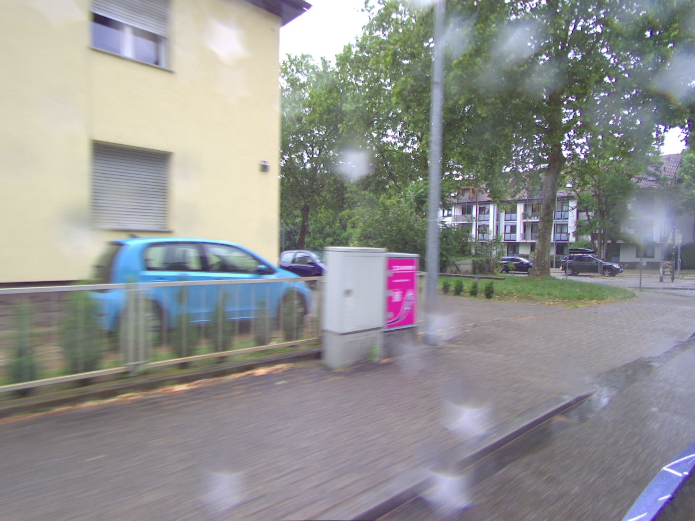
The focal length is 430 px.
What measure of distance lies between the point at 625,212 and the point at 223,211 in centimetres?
4755

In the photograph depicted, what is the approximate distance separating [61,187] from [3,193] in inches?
31.4

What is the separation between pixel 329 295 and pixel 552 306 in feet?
26.2

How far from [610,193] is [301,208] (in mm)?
32109

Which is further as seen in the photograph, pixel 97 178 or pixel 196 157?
pixel 196 157

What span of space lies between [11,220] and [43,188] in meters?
0.66

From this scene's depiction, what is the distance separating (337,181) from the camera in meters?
34.2

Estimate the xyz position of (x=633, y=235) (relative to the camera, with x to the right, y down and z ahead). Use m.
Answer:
(29.29, -2.49, 45.39)

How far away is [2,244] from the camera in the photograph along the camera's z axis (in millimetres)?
6466

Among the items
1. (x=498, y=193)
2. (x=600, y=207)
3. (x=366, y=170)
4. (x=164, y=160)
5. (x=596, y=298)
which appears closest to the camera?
(x=164, y=160)

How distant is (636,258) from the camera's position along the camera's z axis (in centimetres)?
5138

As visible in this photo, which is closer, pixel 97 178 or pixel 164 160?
pixel 97 178

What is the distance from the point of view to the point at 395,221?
19.1 meters

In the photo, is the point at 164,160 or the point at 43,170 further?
the point at 164,160

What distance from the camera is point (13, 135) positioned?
6.48 m

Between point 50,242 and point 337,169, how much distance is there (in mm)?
29117

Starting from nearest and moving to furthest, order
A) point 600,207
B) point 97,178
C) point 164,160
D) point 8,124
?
1. point 8,124
2. point 97,178
3. point 164,160
4. point 600,207

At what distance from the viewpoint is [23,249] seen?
21.8ft

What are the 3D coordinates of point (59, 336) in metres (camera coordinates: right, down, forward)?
(-4.63, 1.17, 6.76)

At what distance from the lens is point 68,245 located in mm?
7082

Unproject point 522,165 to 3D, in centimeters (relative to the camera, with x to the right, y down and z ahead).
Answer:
(986, -517, 2475)

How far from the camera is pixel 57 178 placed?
6941 millimetres

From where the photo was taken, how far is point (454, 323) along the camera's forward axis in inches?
314
